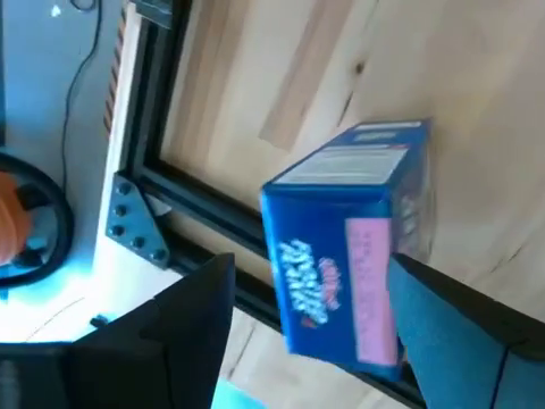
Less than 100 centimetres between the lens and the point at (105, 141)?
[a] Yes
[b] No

b

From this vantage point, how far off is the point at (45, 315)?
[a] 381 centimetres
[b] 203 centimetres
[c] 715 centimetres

b

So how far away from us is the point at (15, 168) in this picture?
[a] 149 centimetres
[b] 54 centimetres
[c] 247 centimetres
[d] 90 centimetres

a

